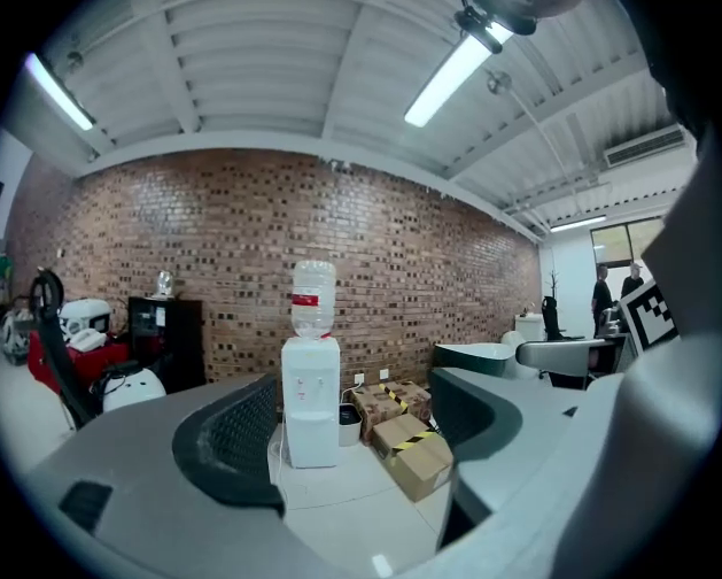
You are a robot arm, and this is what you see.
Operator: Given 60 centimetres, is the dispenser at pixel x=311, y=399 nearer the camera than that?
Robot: Nope.
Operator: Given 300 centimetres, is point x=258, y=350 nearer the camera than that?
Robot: Yep.
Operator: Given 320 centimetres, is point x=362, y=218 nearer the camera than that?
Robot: Yep.
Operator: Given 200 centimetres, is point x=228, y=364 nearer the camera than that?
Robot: Yep.
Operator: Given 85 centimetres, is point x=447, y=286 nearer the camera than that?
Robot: Nope.
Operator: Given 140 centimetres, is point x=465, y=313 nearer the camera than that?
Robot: Nope.
